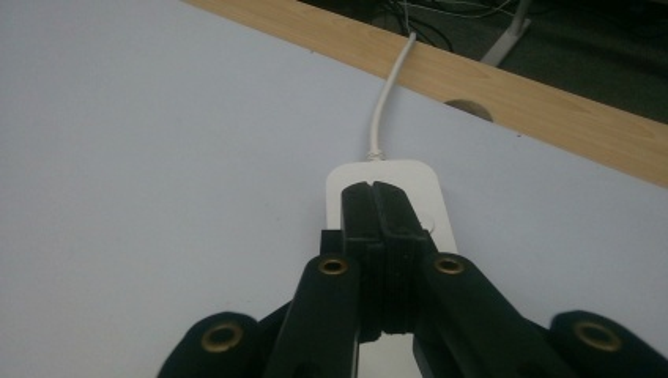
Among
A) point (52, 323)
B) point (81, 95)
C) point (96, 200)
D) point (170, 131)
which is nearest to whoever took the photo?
point (52, 323)

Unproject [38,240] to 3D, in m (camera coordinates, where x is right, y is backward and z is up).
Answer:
(-0.190, -0.219, -0.033)

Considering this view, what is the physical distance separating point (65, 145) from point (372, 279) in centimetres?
29.3

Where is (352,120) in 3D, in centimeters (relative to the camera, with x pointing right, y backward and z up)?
(1.5, -27.0, 5.4)

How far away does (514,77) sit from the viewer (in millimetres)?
322

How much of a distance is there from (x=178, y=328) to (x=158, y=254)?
5.0 centimetres

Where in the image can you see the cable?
[383, 95]

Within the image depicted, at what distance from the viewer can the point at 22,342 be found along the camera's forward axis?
18.4 cm

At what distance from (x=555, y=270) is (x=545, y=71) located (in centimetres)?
141.2

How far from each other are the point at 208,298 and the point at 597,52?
1766 mm

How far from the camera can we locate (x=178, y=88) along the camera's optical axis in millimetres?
298

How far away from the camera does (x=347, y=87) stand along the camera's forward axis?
291 millimetres

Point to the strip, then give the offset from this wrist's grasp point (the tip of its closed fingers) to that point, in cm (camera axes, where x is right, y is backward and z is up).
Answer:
(429, 189), offset (4.6, -8.4, 0.6)

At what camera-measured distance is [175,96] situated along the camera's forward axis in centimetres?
29.2

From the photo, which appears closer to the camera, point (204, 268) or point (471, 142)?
point (204, 268)

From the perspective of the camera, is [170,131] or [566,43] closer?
[170,131]

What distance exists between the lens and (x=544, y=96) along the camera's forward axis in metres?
0.307

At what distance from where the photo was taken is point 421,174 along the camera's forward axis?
203mm

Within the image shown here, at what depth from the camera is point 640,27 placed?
4.850 feet
